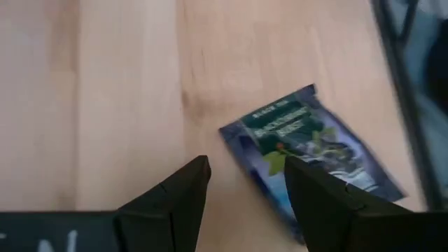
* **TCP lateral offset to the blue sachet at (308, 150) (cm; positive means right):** 2.9
